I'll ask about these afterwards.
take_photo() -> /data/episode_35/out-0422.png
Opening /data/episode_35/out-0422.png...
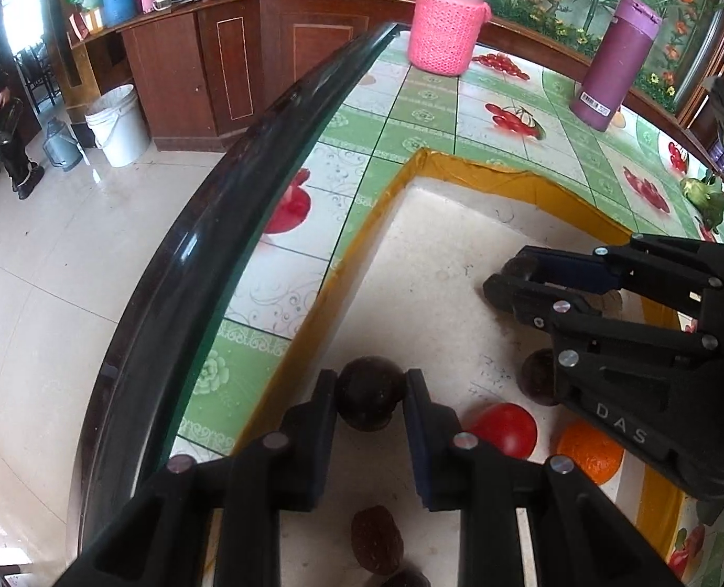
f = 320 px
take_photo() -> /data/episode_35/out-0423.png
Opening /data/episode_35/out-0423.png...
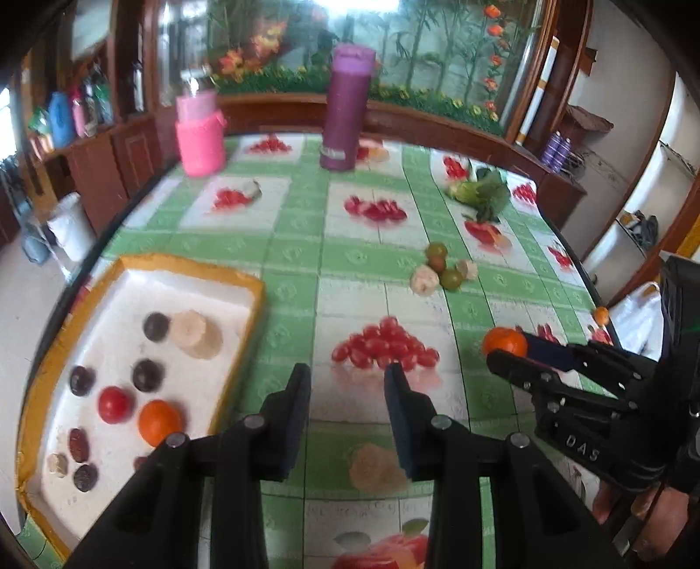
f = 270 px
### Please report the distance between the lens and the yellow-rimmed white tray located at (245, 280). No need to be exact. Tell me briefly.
Close to 20 centimetres.

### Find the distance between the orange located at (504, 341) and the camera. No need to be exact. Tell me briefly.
About 16 centimetres from the camera.

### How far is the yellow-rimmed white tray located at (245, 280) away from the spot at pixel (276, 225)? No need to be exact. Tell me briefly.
roughly 13 centimetres

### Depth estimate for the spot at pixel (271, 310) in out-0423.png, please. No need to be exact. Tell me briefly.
Its depth is about 24 centimetres.

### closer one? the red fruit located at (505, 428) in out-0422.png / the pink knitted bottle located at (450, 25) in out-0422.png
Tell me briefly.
The red fruit, it seems.

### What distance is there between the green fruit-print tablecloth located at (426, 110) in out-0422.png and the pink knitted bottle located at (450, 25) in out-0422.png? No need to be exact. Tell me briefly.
It's about 12 centimetres.

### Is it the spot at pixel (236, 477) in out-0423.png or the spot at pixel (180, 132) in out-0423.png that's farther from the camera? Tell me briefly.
The spot at pixel (180, 132) in out-0423.png sits farther back.

